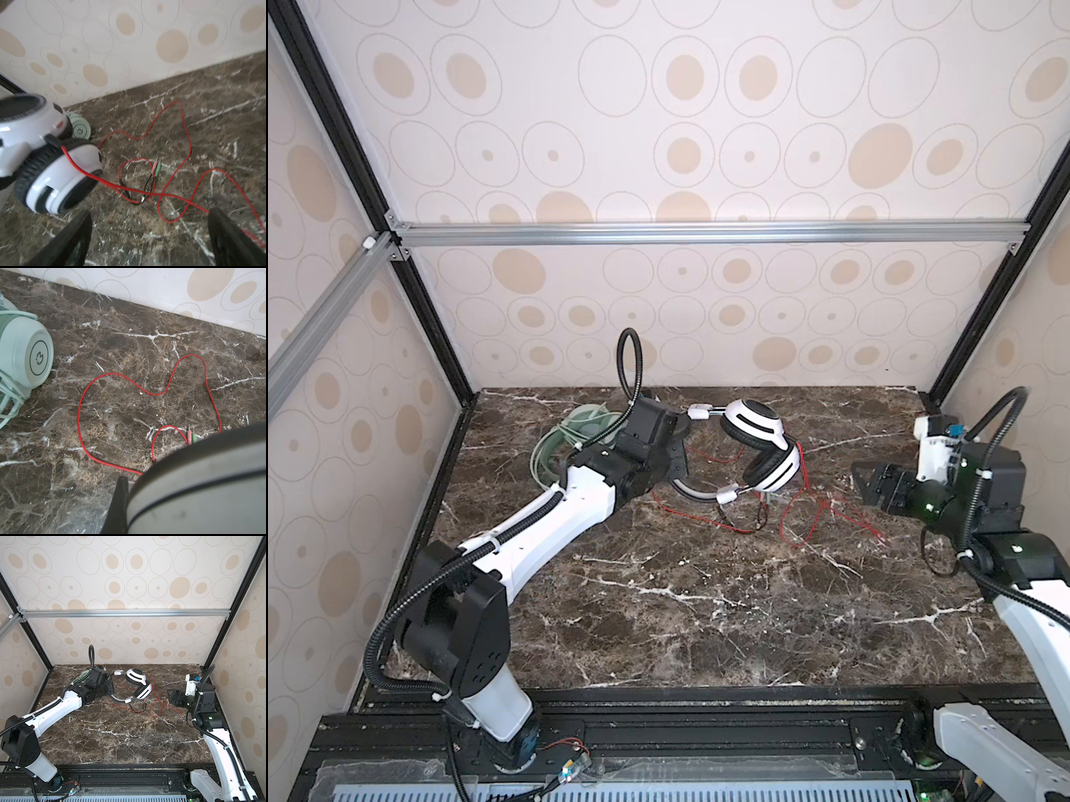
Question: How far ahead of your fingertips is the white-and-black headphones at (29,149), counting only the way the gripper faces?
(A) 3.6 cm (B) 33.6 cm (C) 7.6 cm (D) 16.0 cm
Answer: C

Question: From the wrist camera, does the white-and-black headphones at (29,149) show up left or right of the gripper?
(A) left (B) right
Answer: A

